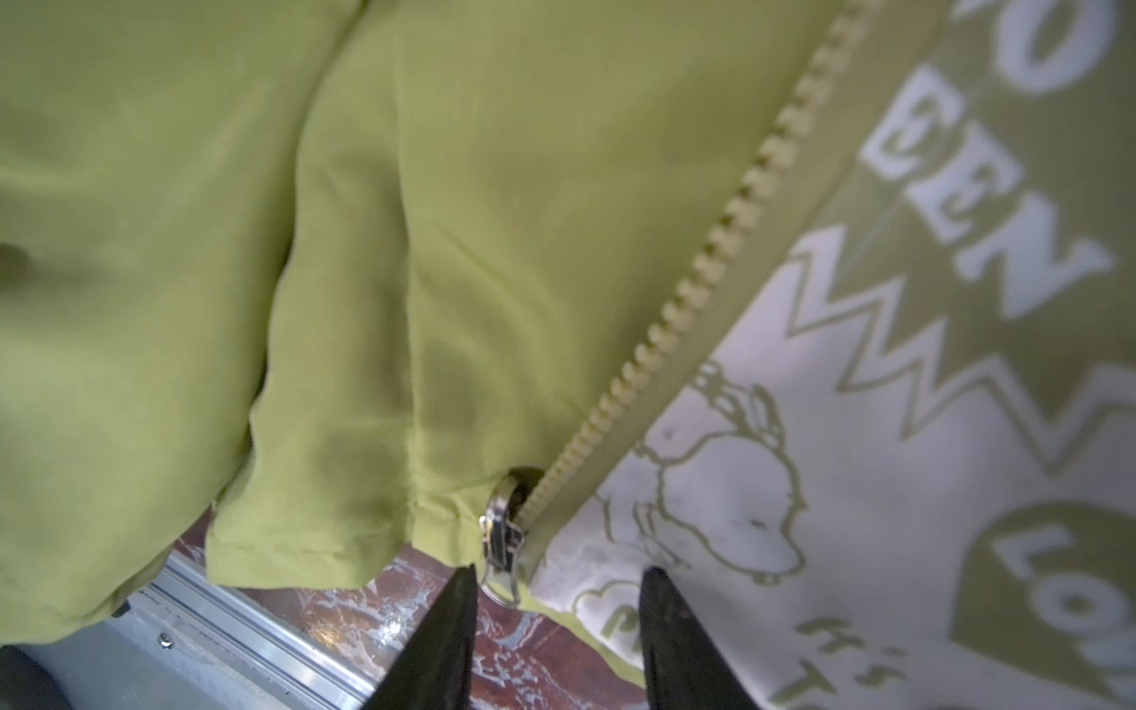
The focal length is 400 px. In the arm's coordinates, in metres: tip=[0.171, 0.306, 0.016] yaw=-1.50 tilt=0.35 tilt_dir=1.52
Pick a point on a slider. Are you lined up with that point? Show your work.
Slider: pixel (504, 540)
Going straight down, the gripper lands at: (554, 573)
Error right in the picture ≈ -0.010 m
Error up in the picture ≈ 0.011 m
Picture right, in the arm's axes = (cos(yaw), sin(yaw)) = (cos(-1.50), sin(-1.50)) = (0.071, -0.997)
Picture up, in the arm's axes = (-sin(yaw), cos(yaw)) = (0.997, 0.071)
Move = error right · picture right + error up · picture up = -0.010 · (0.071, -0.997) + 0.011 · (0.997, 0.071) = (0.010, 0.011) m
Goal = tip + move = (0.171, 0.306) + (0.010, 0.011) = (0.181, 0.317) m
Distance to move = √(0.010² + 0.011²) = 0.015 m
Lined up (within 0.02 m)? 0.015 < 0.02, so yes
